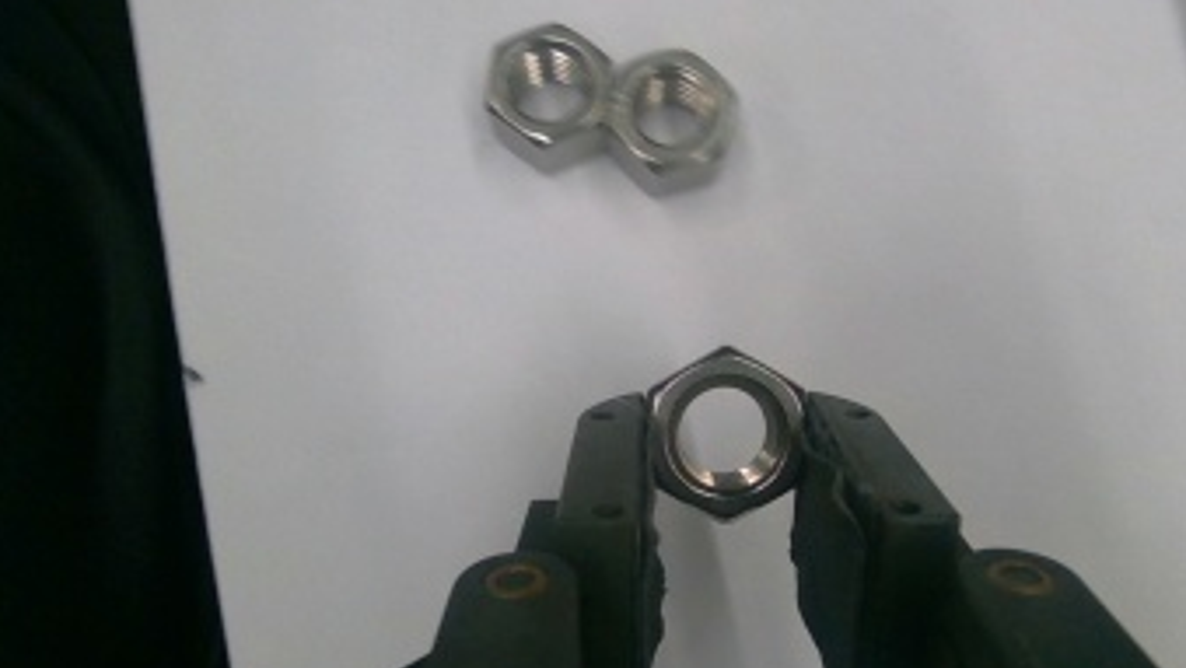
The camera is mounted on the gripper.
Query: Please work out how wide the hex nut at pixel (669,82) is.
Result: approx. 0.022 m
Query: what depth is the hex nut at pixel (669,82) at
Result: approx. 0.136 m
